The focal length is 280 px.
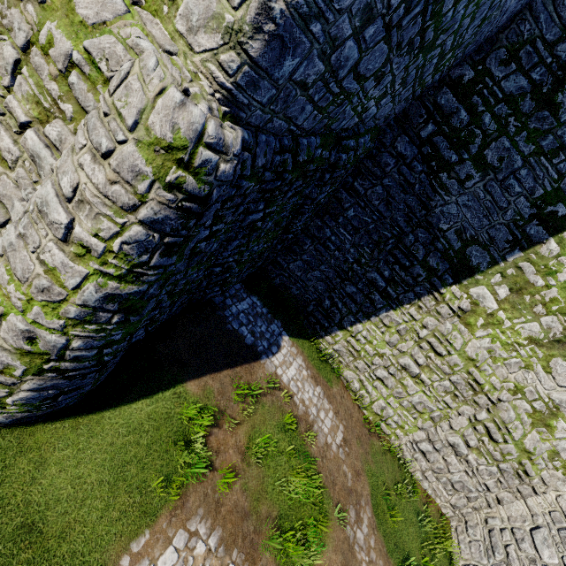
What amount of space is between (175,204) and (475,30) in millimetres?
8373

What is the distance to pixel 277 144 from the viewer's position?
4.79 m

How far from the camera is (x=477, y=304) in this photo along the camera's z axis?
10.2 meters

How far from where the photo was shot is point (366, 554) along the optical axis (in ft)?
26.3

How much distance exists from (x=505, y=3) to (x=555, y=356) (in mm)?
10484

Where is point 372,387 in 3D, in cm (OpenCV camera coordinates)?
(371, 433, 1170)

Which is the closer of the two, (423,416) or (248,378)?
(248,378)

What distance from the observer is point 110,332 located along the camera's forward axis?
13.1 feet

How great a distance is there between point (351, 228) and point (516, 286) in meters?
5.87

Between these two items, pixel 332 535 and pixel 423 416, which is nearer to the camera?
pixel 332 535

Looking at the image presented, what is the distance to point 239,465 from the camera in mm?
6848

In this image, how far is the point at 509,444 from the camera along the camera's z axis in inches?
426

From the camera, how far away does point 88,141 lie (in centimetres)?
293

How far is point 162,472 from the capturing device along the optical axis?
221 inches

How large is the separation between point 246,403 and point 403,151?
9.18m

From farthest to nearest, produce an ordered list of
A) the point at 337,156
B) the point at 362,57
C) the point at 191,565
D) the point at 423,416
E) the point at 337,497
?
the point at 423,416 > the point at 337,497 > the point at 337,156 > the point at 191,565 > the point at 362,57

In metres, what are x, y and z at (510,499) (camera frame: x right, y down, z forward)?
(9.27, 8.80, 11.52)

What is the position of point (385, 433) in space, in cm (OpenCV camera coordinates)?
(438, 646, 1212)

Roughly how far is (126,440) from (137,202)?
4.85 metres

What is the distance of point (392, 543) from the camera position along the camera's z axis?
29.4ft

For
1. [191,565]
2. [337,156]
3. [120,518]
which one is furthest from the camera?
[337,156]

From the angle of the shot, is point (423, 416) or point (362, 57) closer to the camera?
point (362, 57)

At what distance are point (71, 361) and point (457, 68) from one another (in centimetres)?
1203
